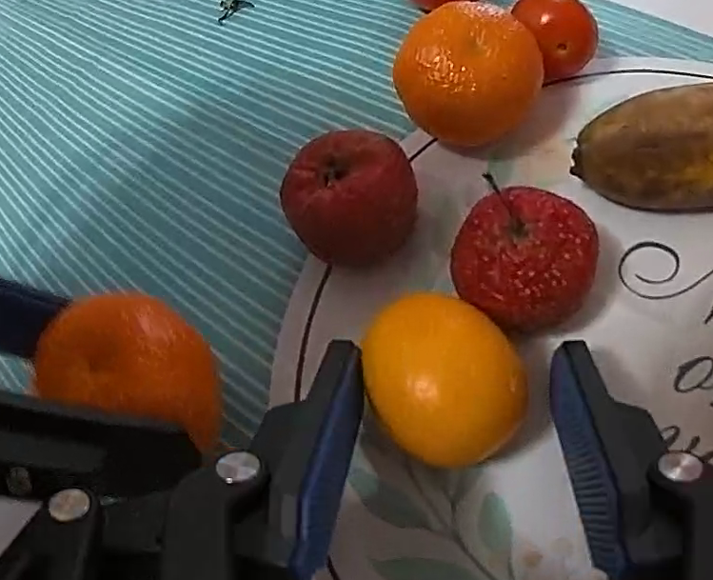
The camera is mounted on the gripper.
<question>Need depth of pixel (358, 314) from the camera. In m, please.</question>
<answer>0.146</answer>
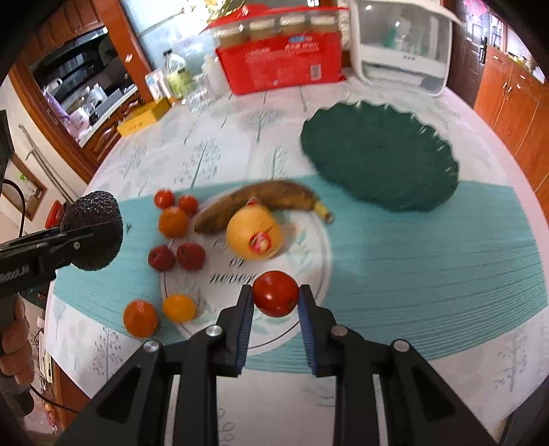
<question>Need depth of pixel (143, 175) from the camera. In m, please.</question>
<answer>0.355</answer>
